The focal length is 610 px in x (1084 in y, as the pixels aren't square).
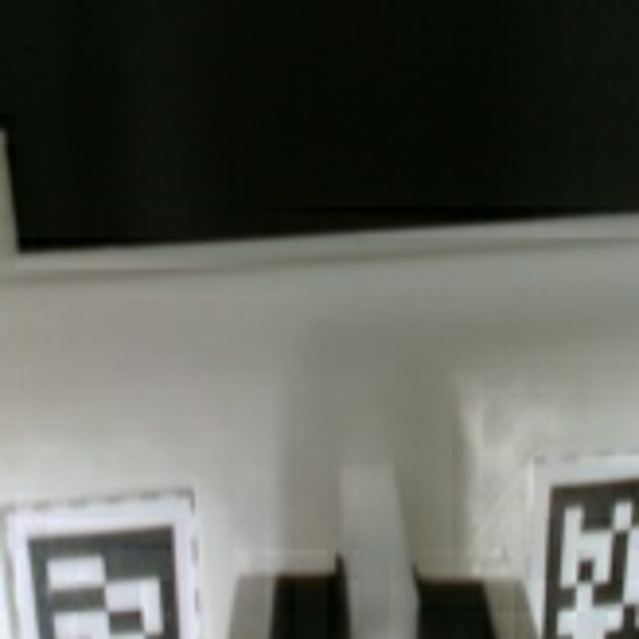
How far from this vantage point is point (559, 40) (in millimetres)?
147

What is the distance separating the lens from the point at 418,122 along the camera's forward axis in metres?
0.15

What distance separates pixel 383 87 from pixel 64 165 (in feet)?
0.24

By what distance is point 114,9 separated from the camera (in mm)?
135

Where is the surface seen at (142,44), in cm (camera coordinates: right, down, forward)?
(-3.9, -3.4, 13.7)

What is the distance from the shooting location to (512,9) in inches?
5.69

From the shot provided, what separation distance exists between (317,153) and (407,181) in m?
0.02

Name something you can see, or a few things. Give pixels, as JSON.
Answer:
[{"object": "white tagged panel", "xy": [321, 391]}]

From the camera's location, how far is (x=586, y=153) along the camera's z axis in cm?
15.2

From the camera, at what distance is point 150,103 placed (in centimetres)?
13.9

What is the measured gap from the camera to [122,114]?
0.14 metres

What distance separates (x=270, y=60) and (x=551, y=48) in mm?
68

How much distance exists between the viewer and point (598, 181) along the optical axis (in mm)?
153

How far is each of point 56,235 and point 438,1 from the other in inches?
3.65

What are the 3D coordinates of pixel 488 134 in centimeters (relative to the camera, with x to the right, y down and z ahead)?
(4.1, -2.5, 14.9)
